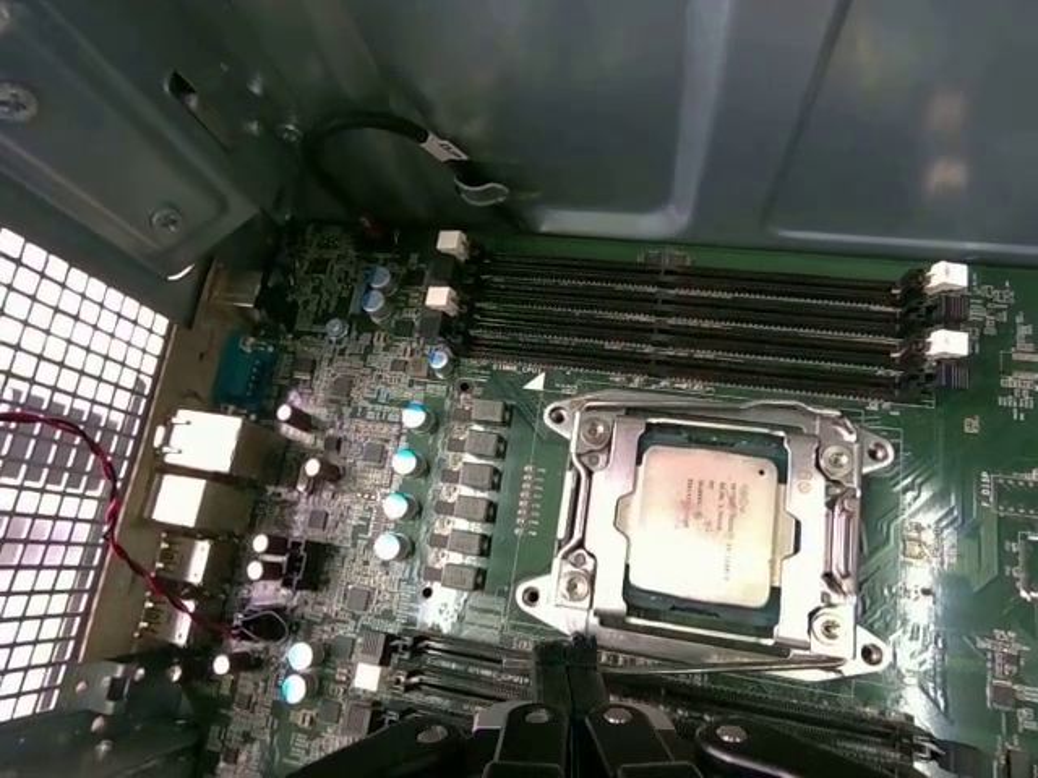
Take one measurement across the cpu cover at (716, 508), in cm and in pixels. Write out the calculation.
True span ≈ 7.5 cm
Opposite edges: (697, 662), (729, 404)
Apparent span = √((729 − 697)² + (662 − 404)²) = 260 px
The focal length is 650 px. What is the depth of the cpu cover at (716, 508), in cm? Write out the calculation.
Depth = focal length × true span ÷ apparent span = 650 × 7.5 ÷ 260 = 18.8 cm
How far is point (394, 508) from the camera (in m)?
0.197
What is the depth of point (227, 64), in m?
0.159
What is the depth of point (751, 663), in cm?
17.6
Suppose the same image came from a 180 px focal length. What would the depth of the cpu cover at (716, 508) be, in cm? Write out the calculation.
Depth = focal length × true span ÷ apparent span = 180 × 7.5 ÷ 260 = 5.2 cm
